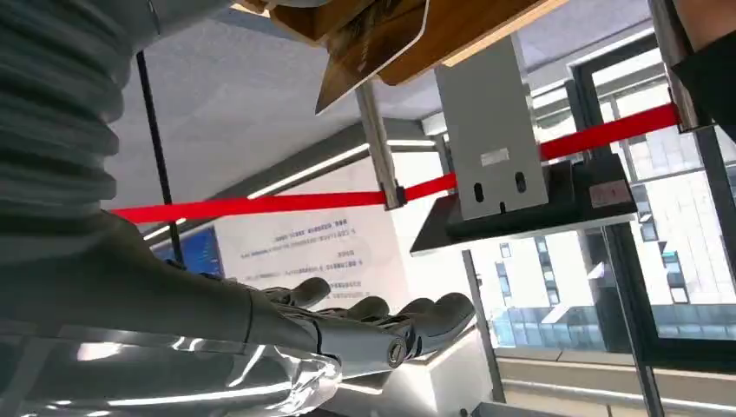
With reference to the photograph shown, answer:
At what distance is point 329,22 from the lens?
0.489ft

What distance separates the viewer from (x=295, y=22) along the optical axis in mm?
149

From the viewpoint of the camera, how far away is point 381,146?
135.6cm

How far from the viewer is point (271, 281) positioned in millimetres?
4578
